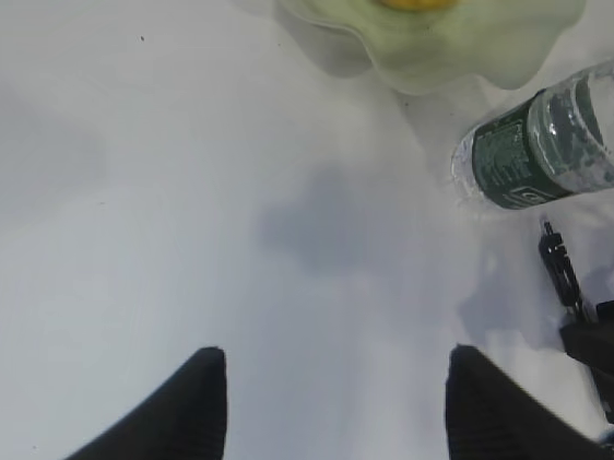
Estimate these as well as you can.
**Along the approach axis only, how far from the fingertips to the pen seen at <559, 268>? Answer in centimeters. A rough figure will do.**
23 cm

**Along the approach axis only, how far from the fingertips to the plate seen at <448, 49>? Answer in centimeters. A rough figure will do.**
28 cm

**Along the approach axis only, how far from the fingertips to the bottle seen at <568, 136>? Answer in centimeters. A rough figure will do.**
16 cm

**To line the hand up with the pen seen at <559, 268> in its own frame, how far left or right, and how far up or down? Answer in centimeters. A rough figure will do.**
right by 15 cm, down by 7 cm

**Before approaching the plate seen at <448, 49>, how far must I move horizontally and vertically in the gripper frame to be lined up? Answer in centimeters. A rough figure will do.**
right by 8 cm, up by 7 cm

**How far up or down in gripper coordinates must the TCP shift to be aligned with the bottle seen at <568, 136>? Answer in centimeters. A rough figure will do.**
up by 3 cm

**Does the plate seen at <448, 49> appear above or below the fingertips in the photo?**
above

